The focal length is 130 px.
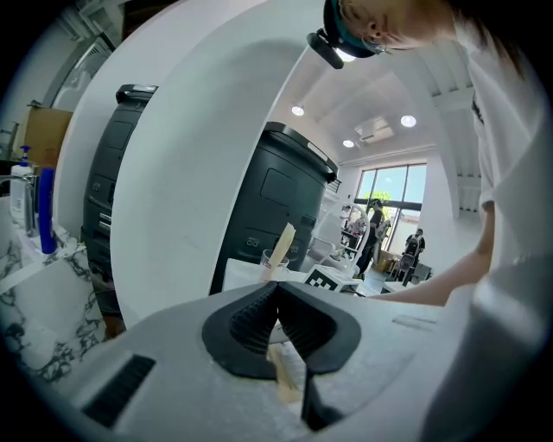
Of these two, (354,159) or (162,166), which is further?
(354,159)

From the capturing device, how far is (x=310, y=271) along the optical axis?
0.21 meters

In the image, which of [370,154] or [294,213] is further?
[370,154]

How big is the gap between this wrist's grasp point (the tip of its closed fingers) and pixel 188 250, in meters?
0.17

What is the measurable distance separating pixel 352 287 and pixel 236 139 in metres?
0.30

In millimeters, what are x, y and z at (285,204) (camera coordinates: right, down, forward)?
(40, -57, 561)

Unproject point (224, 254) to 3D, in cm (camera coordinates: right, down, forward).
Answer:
(-20.7, 14.8, 48.9)

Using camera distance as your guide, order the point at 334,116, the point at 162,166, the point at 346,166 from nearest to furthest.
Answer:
the point at 162,166 < the point at 334,116 < the point at 346,166

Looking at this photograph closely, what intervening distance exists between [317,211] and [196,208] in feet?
2.06

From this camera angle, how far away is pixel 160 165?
0.15 metres

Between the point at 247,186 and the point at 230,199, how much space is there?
302 millimetres

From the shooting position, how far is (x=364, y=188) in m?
5.63

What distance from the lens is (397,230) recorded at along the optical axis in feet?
12.64

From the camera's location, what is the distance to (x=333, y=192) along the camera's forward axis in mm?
6576

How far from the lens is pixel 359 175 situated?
18.949ft

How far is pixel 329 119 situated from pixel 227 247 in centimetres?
640.8

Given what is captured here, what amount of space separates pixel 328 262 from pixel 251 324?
1200 mm

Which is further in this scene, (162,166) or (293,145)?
(293,145)

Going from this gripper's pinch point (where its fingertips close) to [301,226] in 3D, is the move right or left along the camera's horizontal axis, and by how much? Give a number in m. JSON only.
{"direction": "right", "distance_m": 0.121}

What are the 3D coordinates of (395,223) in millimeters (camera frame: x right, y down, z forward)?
(4600, 229, 4008)

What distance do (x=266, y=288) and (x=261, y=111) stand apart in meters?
0.25

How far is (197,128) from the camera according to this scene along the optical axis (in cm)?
15.9

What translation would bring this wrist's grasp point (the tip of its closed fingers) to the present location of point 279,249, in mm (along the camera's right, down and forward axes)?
(2, 43, 277)

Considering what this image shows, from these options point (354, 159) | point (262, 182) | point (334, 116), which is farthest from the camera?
point (354, 159)

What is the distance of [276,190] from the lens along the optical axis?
1.735 feet

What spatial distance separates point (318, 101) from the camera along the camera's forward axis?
3.92 meters

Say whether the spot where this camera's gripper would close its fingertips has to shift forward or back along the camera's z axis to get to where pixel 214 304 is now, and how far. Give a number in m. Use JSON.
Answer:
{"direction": "back", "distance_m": 0.042}
